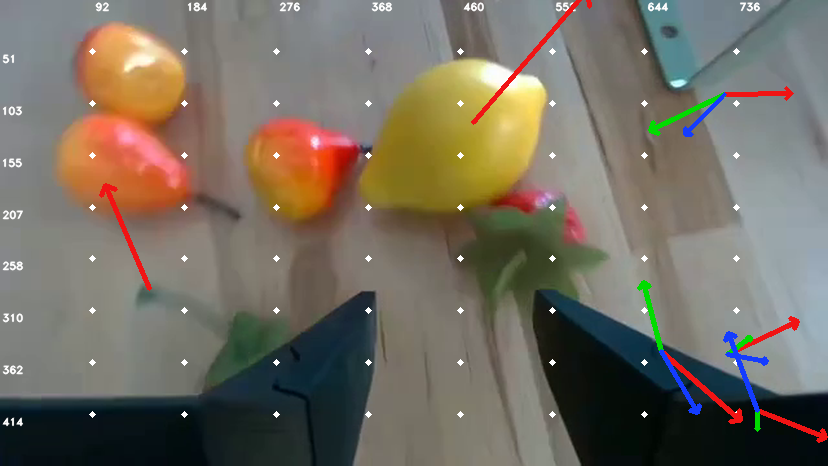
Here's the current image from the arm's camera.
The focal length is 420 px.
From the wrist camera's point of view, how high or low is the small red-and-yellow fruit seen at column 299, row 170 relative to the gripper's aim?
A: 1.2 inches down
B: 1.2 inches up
B
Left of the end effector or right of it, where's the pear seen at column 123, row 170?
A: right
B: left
B
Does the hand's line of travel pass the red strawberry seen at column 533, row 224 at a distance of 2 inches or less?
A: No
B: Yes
B
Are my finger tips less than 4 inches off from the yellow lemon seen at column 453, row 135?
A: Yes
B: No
A
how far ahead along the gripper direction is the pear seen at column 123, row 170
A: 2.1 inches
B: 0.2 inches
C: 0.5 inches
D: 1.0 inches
D
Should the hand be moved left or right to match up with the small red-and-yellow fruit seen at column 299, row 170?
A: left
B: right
A
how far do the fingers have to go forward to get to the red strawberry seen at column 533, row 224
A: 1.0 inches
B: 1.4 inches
A
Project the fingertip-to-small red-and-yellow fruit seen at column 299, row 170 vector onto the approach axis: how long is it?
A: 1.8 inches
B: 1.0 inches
B
